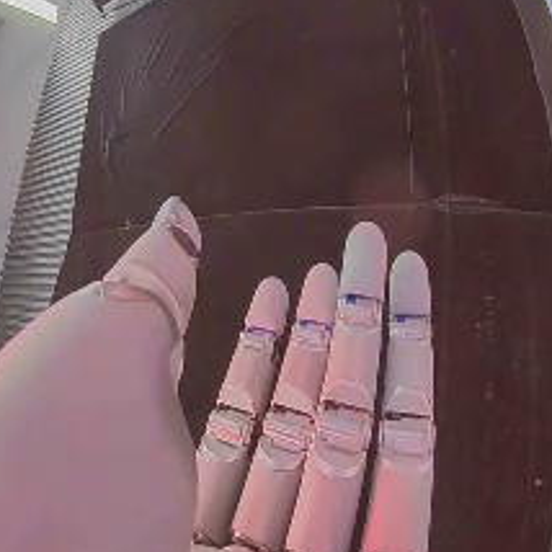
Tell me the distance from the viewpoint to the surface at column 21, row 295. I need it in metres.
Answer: 1.12
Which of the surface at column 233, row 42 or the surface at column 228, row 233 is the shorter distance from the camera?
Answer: surface at column 228, row 233
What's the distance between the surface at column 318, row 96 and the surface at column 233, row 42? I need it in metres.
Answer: 0.35
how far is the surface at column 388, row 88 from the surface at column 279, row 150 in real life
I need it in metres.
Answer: 0.30
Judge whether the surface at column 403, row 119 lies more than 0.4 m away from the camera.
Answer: yes
